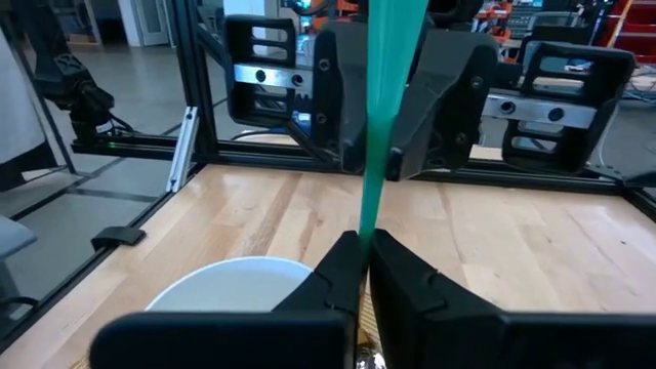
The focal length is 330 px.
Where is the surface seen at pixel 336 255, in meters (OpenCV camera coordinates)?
(0.002, 0.017, 0.083)

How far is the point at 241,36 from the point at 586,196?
1.966ft

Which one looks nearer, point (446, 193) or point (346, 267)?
point (346, 267)

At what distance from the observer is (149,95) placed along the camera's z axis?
371.5 cm

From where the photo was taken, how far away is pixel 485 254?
0.408m

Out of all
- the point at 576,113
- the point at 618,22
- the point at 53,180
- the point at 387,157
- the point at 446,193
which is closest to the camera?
the point at 387,157

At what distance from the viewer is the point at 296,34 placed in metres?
0.171

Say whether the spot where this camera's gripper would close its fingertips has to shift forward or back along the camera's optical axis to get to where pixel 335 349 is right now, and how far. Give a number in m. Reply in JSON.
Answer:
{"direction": "back", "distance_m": 0.073}

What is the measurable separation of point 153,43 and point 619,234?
6416 mm

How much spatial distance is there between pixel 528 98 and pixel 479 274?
11.04 inches

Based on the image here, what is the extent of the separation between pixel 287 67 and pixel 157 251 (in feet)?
1.076

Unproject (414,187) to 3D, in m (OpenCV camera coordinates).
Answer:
(0.142, 0.001, 0.555)

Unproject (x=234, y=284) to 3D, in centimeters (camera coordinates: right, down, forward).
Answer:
(-8.0, 8.2, 27.8)

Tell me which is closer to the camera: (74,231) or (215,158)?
(215,158)

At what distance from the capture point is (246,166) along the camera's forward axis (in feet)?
2.005

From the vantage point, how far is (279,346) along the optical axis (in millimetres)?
36

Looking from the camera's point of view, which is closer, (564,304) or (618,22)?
(564,304)

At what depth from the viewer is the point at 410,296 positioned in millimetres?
64

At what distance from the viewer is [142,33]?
17.124 ft

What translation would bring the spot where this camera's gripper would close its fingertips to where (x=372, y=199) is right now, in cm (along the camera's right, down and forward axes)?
(0.2, -1.5, -1.1)

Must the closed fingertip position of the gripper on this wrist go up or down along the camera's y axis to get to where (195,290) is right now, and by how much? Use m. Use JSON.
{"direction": "down", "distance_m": 0.065}

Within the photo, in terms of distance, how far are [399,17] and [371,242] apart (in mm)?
59

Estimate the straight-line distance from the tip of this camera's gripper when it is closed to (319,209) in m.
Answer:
0.382

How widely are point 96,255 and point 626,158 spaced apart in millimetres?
3614

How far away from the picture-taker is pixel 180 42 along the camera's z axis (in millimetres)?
517

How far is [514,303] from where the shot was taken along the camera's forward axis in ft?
1.114

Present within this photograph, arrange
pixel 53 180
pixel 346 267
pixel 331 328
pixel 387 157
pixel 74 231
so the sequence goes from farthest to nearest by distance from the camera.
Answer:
1. pixel 53 180
2. pixel 74 231
3. pixel 387 157
4. pixel 346 267
5. pixel 331 328
